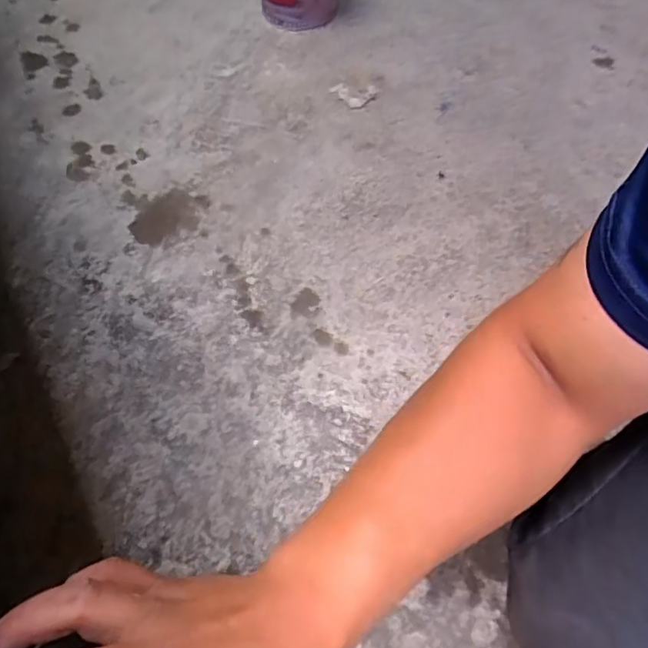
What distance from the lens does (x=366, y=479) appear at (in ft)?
0.999

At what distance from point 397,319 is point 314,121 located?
40.1cm

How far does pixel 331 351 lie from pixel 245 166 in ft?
1.163

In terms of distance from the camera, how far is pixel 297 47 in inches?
38.70

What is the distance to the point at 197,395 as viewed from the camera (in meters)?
0.676

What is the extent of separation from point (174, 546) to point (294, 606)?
0.385 metres

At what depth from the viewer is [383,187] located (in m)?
0.842

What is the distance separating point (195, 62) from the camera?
37.94 inches

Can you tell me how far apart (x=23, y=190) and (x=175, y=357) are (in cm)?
42.6

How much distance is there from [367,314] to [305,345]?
0.322 feet

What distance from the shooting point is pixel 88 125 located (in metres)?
0.902

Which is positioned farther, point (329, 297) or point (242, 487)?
point (329, 297)

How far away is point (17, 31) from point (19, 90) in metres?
0.164

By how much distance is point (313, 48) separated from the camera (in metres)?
0.975

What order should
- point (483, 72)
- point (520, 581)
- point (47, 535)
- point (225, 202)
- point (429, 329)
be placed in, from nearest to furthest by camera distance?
point (520, 581) < point (47, 535) < point (429, 329) < point (225, 202) < point (483, 72)

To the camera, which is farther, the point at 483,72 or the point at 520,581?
the point at 483,72

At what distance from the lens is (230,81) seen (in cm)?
96.1

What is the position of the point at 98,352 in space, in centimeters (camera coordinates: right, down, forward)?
(-30.6, 3.9, 70.2)

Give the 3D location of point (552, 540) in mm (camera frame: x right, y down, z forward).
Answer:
(143, 135, 352)

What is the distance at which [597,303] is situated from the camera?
0.269 meters

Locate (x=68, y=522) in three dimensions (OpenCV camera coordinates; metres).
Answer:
(-0.297, 0.229, 0.611)

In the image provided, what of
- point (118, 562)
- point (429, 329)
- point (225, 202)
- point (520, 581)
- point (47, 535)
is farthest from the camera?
point (225, 202)

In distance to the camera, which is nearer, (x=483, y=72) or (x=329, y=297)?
(x=329, y=297)
